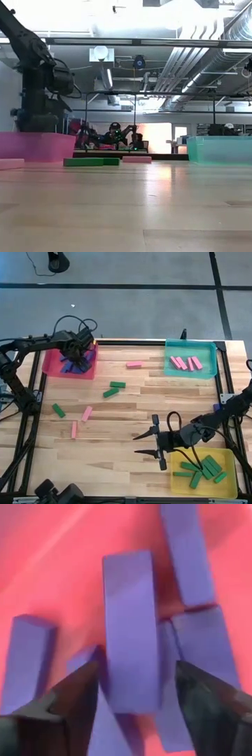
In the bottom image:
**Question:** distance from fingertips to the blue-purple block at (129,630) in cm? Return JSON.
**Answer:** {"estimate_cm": 2.2}

